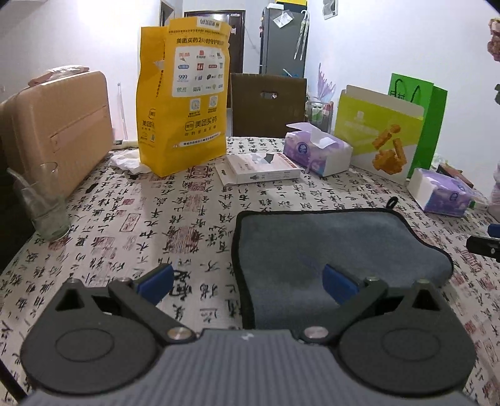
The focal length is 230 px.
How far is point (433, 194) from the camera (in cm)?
36.2
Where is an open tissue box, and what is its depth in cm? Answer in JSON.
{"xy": [317, 153], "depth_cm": 46.4}
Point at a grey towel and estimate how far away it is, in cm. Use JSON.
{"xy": [328, 247], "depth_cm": 28.8}
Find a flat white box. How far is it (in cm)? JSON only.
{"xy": [259, 169], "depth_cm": 44.1}
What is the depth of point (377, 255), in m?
0.27
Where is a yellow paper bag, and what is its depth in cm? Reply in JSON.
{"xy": [183, 97], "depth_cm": 36.7}
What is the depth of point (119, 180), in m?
0.43
